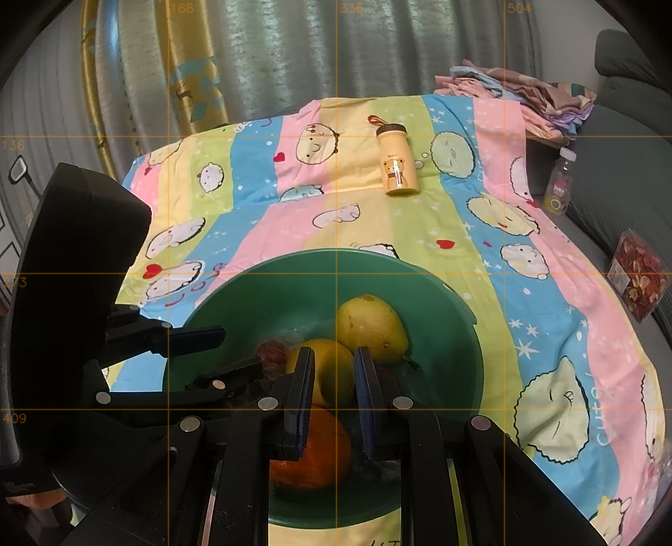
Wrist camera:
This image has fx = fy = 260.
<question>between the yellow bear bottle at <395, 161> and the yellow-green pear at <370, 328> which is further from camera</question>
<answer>The yellow bear bottle is more distant.</answer>
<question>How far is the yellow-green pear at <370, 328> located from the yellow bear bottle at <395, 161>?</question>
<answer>Straight line: 0.366 m.</answer>
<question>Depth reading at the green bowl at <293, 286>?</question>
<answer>About 0.235 m from the camera.</answer>
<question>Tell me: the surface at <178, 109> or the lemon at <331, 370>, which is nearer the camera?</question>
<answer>Should be the lemon at <331, 370>.</answer>
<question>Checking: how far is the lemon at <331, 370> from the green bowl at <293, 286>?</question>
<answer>0.095 m</answer>
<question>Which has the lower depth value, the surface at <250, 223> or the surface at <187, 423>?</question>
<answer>The surface at <187, 423> is closer to the camera.</answer>
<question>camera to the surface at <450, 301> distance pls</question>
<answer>Approximately 0.167 m.</answer>
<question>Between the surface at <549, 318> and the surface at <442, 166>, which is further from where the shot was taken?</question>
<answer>The surface at <442, 166> is further.</answer>
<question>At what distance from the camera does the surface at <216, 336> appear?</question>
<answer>0.169 m.</answer>
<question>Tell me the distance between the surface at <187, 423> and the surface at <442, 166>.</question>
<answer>0.589 m or so.</answer>
